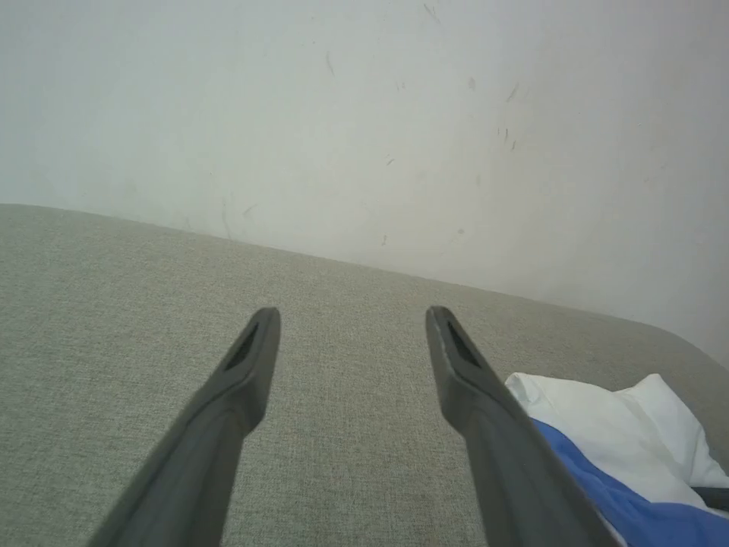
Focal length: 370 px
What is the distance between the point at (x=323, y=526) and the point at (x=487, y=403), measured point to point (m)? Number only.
0.170

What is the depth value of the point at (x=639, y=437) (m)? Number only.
0.287

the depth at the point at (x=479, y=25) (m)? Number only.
0.468

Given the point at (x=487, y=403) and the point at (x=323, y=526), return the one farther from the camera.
point at (x=323, y=526)

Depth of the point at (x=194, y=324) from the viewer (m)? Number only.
0.296

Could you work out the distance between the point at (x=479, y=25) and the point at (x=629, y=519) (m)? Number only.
0.530

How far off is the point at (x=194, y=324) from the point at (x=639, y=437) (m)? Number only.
0.358

